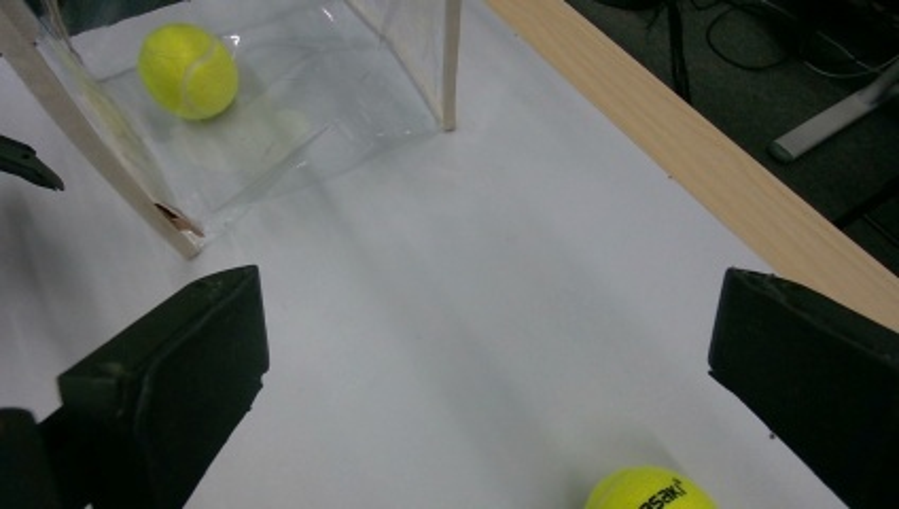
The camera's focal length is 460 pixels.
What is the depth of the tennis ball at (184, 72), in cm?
33.8
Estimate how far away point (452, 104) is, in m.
0.357
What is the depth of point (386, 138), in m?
0.370
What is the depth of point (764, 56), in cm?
138.8
